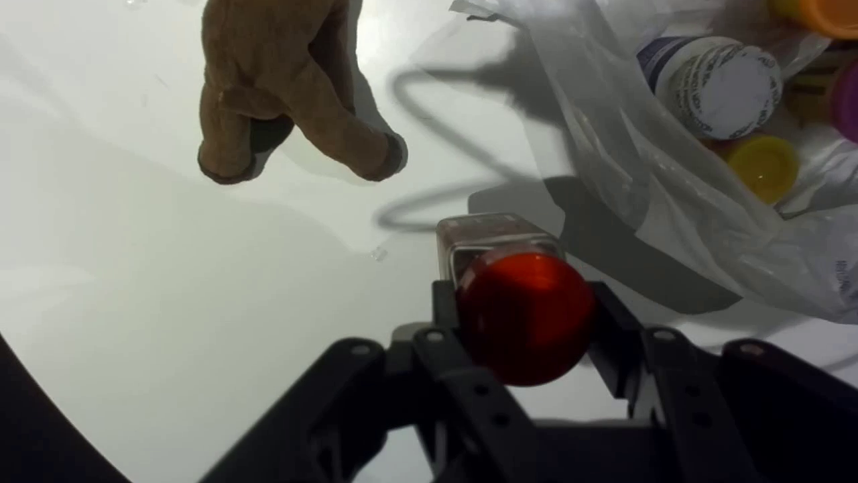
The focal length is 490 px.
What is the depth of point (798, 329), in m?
0.353
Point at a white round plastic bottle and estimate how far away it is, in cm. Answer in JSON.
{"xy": [711, 87], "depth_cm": 21.3}
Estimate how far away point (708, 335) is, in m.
0.356
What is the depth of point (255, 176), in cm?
31.8
